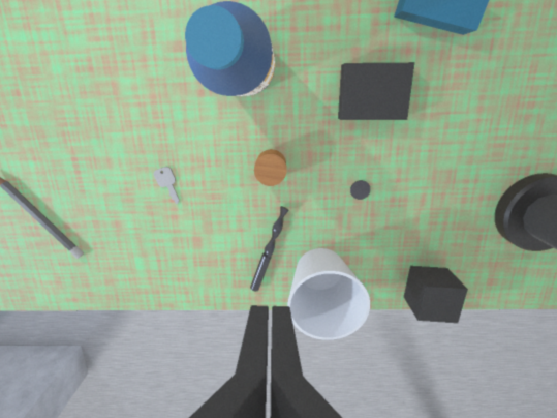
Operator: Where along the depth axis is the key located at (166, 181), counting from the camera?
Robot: The camera is 37.4 cm from the key located at (166, 181).
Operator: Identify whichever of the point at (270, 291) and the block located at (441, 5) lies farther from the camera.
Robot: the point at (270, 291)
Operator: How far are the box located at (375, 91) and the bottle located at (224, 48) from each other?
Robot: Approximately 20.0 cm.
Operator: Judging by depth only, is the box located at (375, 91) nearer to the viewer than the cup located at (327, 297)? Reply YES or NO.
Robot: YES
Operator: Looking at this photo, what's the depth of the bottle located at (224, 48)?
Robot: 16.8 cm, roughly.
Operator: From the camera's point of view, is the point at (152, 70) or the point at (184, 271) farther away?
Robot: The point at (184, 271) is deeper.
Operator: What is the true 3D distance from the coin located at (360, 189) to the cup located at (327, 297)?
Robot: About 14.2 cm apart.
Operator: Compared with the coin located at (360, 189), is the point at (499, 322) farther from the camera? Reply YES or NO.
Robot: YES
